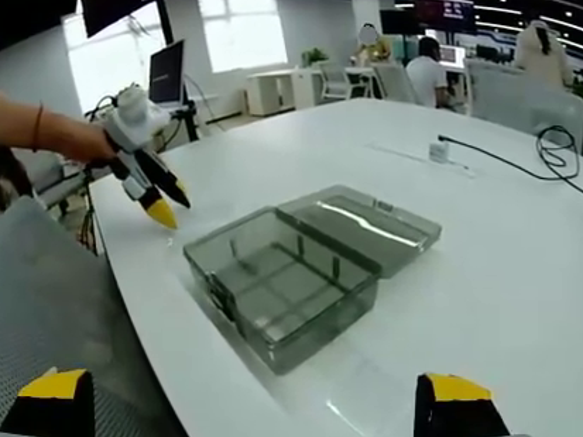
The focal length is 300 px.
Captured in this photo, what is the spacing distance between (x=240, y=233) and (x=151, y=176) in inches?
8.23

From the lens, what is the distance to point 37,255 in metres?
0.233

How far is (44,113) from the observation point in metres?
0.282

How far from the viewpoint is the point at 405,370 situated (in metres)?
0.201

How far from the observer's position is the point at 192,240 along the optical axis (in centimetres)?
39.4

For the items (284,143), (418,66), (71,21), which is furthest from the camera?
(71,21)

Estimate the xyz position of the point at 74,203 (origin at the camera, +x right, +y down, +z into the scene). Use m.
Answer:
(-2.175, -0.199, 2.436)

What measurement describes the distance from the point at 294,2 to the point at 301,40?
908 millimetres

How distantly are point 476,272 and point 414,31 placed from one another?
3.709 metres

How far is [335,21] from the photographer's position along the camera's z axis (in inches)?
222.67

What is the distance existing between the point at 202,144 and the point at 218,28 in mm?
4987

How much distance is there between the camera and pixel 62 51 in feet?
10.273

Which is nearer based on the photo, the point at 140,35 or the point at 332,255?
the point at 332,255

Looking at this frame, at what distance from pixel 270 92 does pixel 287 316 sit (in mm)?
5185

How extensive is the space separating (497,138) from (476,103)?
1033 mm

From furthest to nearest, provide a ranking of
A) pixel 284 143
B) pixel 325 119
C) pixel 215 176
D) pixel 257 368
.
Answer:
1. pixel 325 119
2. pixel 284 143
3. pixel 215 176
4. pixel 257 368

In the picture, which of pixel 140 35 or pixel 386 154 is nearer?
pixel 386 154

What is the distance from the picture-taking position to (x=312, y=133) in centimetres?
80.9

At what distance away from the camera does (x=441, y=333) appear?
225mm

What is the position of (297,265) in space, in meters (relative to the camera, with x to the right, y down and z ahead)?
(0.006, 0.051, 0.323)

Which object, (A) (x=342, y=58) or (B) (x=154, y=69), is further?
(A) (x=342, y=58)

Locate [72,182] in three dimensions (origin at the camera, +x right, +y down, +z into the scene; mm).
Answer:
(-1897, -364, 2098)

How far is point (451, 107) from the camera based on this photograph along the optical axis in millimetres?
2037
